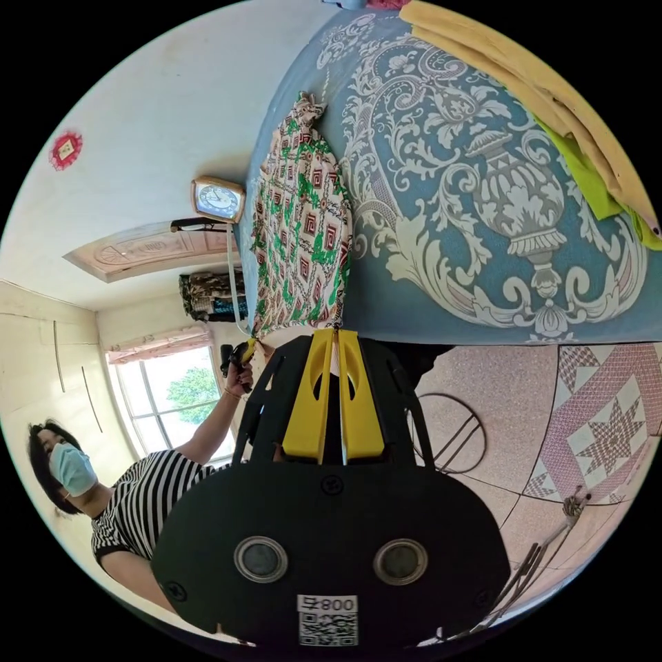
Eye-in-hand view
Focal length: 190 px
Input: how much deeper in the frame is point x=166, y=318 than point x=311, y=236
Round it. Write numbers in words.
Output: Two hundred forty centimetres.
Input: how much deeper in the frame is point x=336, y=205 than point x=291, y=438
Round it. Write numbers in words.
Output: Nineteen centimetres.
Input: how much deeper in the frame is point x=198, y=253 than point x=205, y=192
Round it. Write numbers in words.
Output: One hundred ten centimetres.
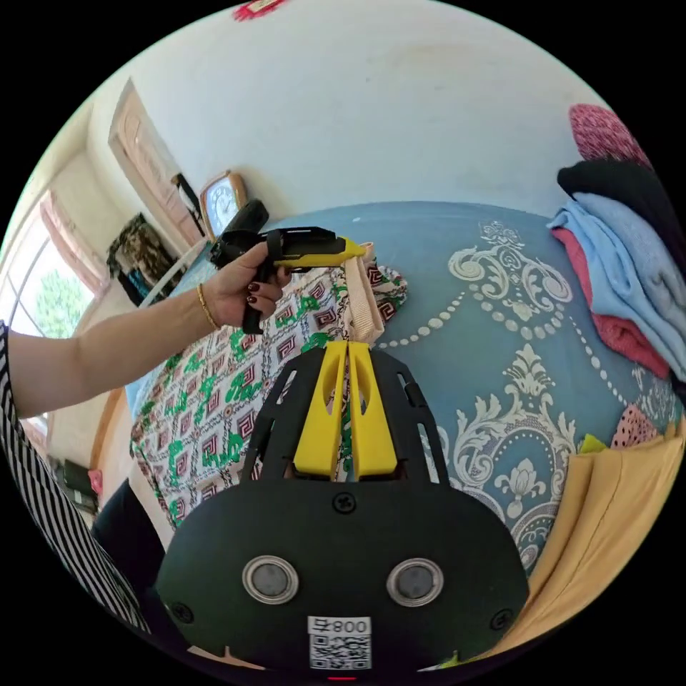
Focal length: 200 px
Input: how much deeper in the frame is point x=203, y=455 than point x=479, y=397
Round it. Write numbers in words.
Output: Seven centimetres.
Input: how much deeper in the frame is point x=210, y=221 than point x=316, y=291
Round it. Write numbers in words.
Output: Forty-eight centimetres.
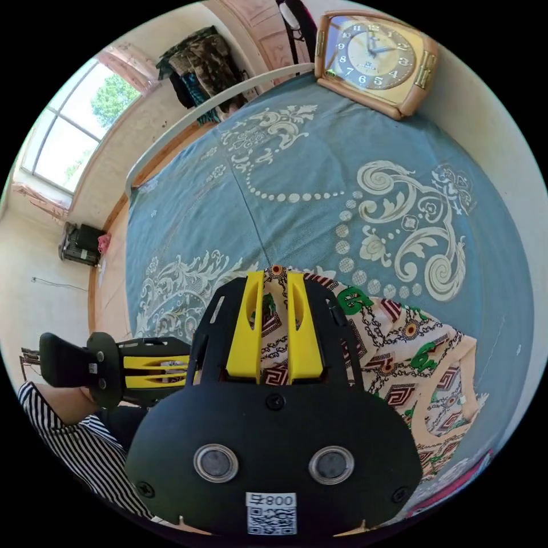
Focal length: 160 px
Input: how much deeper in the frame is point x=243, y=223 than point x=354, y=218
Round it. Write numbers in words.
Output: Six centimetres.
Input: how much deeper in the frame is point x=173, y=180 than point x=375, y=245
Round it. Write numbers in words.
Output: Twenty centimetres.
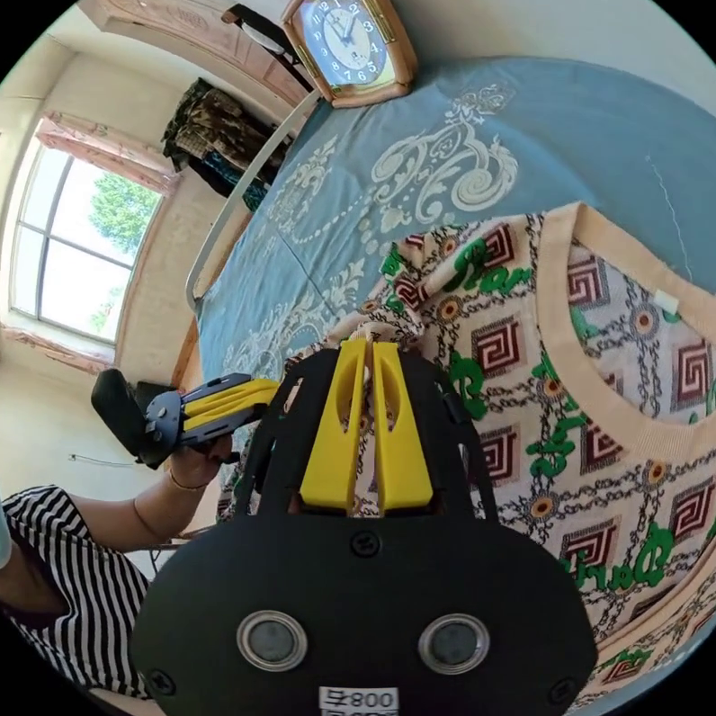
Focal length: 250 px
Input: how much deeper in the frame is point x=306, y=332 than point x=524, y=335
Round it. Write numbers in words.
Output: Twenty-one centimetres.
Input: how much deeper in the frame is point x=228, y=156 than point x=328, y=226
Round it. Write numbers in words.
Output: Ninety-nine centimetres.
